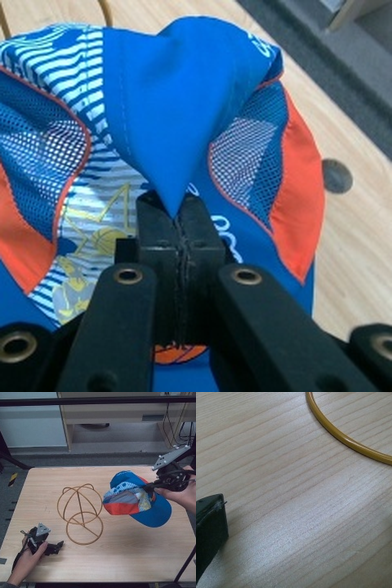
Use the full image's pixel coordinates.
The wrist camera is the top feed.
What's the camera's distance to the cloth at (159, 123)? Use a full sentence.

The camera sees the cloth at (159, 123) at a depth of 11.4 centimetres.

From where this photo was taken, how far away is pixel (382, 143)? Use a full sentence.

From the viewpoint of this photo, pixel (382, 143) is 137.7 centimetres away.

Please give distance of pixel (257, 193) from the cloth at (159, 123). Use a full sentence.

Between pixel (257, 193) and the cloth at (159, 123), the distance is 5.9 centimetres.

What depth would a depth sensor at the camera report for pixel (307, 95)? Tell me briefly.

Judging by eye, pixel (307, 95) is 52.6 centimetres from the camera.

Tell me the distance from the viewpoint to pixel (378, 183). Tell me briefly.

Measured from the camera, pixel (378, 183) is 49.1 centimetres away.

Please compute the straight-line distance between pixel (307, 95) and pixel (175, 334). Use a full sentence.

Measured point to point, pixel (307, 95) and pixel (175, 334) are 49.9 centimetres apart.

